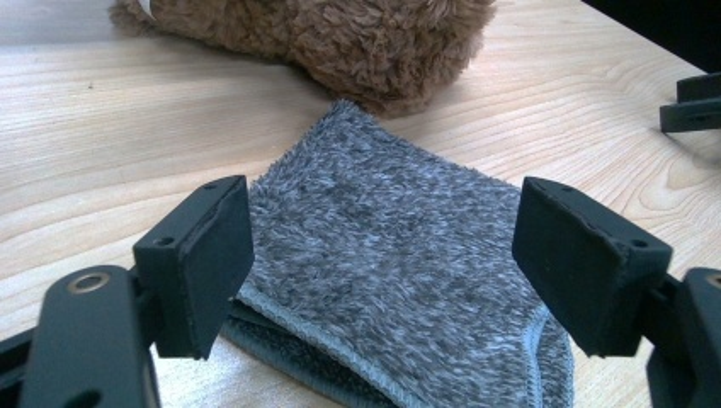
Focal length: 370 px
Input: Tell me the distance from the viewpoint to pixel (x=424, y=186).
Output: 195 mm.
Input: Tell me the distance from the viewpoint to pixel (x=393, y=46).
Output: 198 mm.
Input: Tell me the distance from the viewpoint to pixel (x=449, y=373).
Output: 128 mm.
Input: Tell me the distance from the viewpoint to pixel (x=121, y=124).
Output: 197 mm.
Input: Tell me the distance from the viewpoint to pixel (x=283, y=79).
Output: 254 mm.
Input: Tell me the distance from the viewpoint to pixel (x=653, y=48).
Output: 462 mm.
